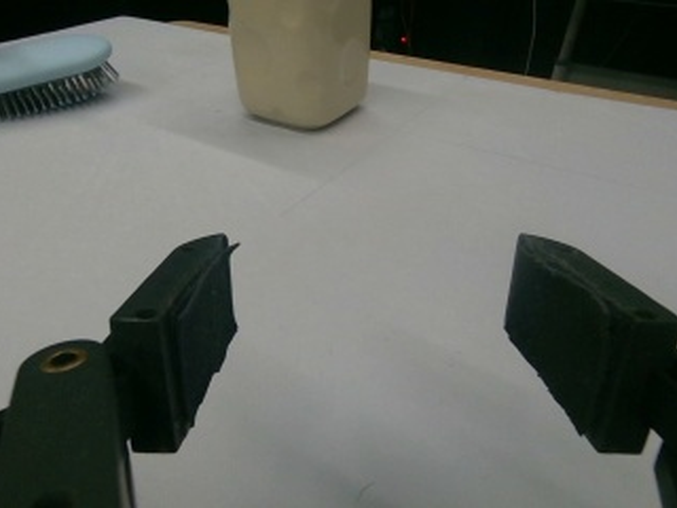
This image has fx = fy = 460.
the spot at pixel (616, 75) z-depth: 57 in.
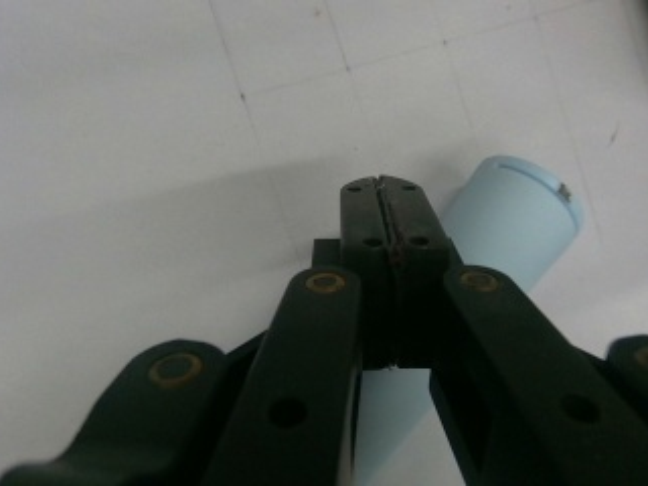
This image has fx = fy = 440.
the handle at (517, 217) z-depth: 4 in.
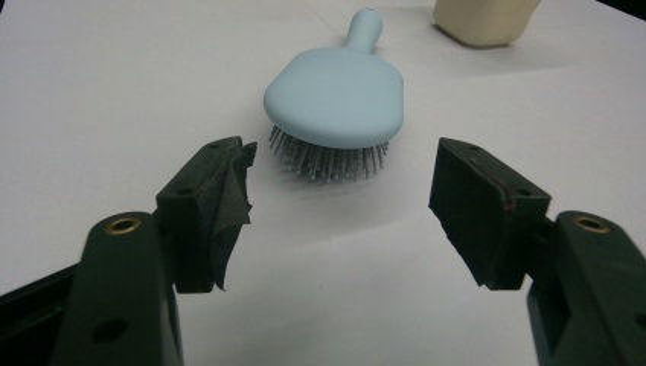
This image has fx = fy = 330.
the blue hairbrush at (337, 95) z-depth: 7 in.
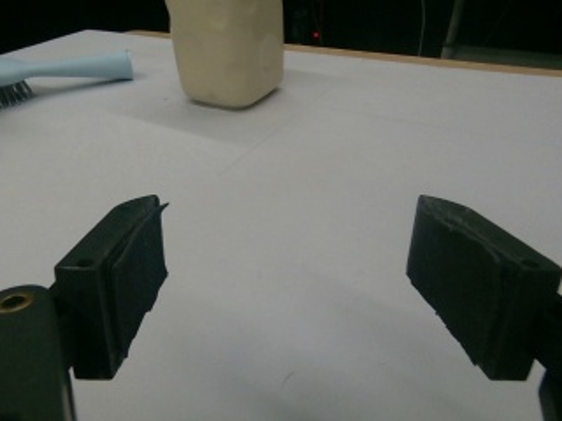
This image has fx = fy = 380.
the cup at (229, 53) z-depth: 12 in.
